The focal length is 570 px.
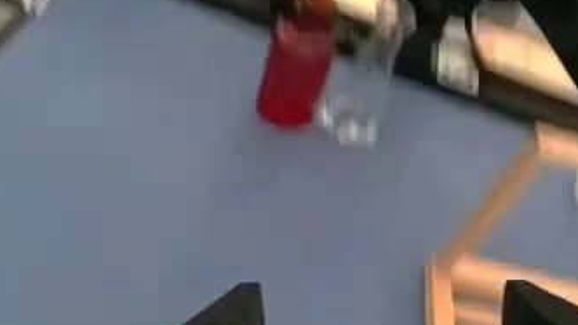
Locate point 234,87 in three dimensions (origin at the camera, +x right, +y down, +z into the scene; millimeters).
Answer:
(-52, -71, 565)

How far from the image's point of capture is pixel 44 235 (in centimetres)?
40.2

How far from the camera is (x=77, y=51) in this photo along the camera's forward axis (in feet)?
1.784

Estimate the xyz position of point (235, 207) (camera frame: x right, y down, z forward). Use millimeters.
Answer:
(-42, 37, 461)

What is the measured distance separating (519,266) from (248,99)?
29.7 centimetres

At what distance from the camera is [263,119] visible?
0.543 metres

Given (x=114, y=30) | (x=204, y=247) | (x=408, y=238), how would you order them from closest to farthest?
(x=204, y=247), (x=408, y=238), (x=114, y=30)

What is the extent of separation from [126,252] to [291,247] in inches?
4.89

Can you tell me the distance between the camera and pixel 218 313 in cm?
8.9

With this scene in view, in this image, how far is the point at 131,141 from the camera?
48.3cm

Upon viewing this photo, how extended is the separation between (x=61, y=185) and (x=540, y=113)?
51.3 centimetres

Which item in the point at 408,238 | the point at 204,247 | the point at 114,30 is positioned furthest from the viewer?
the point at 114,30

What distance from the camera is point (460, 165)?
56.8 centimetres

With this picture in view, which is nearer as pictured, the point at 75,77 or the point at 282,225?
the point at 282,225

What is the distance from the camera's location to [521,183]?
1.180 feet

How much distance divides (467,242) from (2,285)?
32.0cm

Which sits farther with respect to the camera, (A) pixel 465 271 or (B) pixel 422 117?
(B) pixel 422 117

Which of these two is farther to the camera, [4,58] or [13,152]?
[4,58]

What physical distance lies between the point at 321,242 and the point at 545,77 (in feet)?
1.467

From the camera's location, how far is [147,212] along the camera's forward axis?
0.437 metres

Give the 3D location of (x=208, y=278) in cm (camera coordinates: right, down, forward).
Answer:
(-5.8, 8.5, 40.9)

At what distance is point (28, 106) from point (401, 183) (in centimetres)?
32.8

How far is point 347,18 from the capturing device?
2.242 ft
